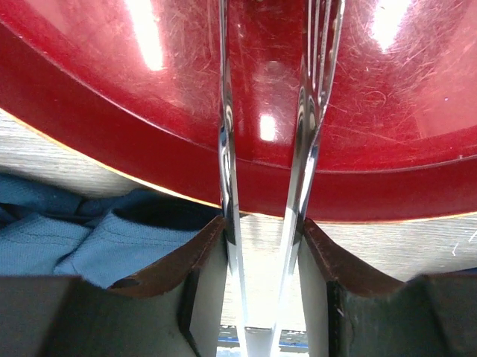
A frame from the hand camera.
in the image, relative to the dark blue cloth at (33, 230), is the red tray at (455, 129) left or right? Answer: right
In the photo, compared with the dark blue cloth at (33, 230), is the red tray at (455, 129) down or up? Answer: up
